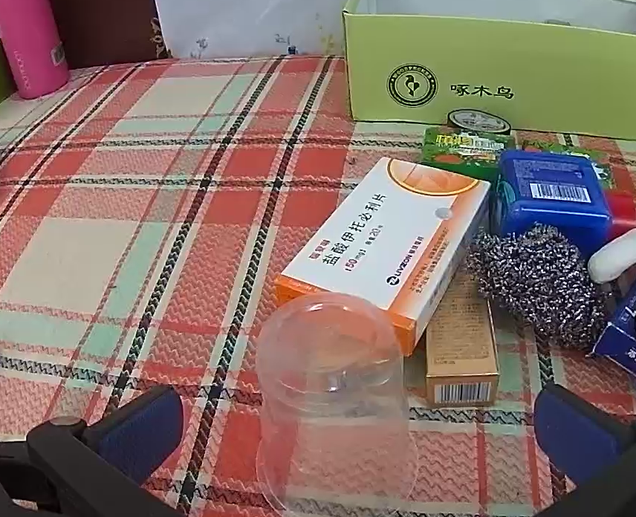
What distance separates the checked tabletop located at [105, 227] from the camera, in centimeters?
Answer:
Relative to the camera, the checked tabletop located at [105, 227] sits at a depth of 34.4 centimeters.
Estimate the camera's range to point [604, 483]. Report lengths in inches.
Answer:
Point [604, 483] is at a depth of 2.8 inches.
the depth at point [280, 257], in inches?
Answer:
In camera coordinates, point [280, 257] has a depth of 12.3 inches.
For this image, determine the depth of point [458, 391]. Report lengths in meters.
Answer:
Point [458, 391] appears at a camera distance of 0.224 meters.
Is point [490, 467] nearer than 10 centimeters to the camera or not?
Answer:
no
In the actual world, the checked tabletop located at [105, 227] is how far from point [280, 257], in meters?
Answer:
From the checked tabletop located at [105, 227] to point [280, 257] it is 0.124 meters.
